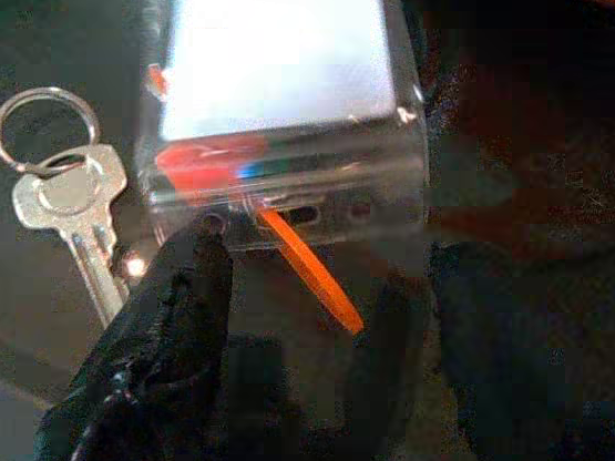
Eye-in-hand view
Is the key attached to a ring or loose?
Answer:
The key is attached to a ring.
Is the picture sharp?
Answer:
No, it's blurry and grainy.
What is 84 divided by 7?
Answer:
12
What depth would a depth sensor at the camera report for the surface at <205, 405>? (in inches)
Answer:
2.8 inches
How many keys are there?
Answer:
There is one key.
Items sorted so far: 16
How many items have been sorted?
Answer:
16 items
